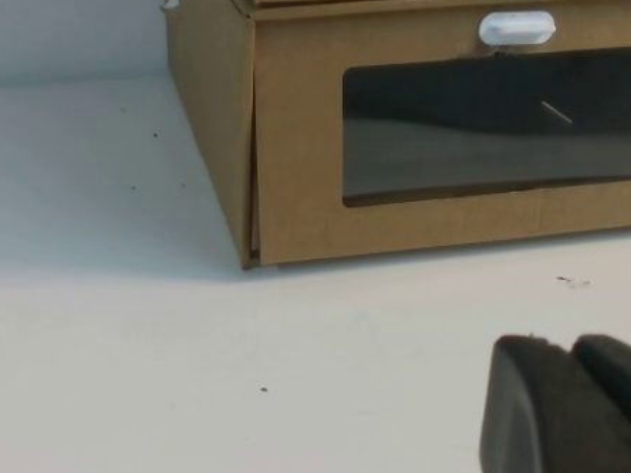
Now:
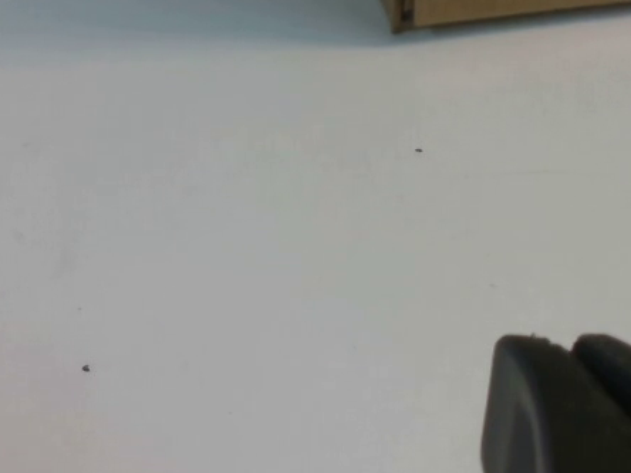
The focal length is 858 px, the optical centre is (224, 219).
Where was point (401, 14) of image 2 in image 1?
[249, 252]
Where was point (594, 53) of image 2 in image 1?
[421, 293]
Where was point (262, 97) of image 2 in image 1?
[115, 332]
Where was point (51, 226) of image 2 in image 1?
out of view
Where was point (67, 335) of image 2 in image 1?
out of view
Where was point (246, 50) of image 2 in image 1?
[103, 282]
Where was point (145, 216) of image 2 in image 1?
out of view
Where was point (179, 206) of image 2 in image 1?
[23, 452]
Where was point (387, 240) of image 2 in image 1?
out of view
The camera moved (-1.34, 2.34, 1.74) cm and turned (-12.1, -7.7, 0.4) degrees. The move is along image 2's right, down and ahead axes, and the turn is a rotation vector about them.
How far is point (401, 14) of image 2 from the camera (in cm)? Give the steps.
Match in image 1: (249, 252)
Lens distortion: small
Without the rotation = (249, 252) rotated by (12.1, 7.7, -0.4) degrees = (367, 68)
Disparity in y = 68 - 14 = 54 px
Pixels from centre = 68 - 219 = -151 px
Depth = (focal length * move down - pixels from centre * move ahead) / disparity = (858 * 2.34 - (-151) * 1.74) / 54 = (2007.72 - (-262.74)) / 54 = 2270.46 / 54 = 42.0 cm
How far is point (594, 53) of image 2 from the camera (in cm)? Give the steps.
Match in image 1: (421, 293)
Lens distortion: small
Without the rotation = (421, 293) rotated by (12.1, 7.7, -0.4) degrees = (548, 108)
Disparity in y = 108 - 53 = 55 px
Pixels from centre = 108 - 219 = -111 px
Depth = (focal length * move down - pixels from centre * move ahead) / disparity = (858 * 2.34 - (-111) * 1.74) / 55 = (2007.72 - (-193.14)) / 55 = 2200.86 / 55 = 40.0 cm
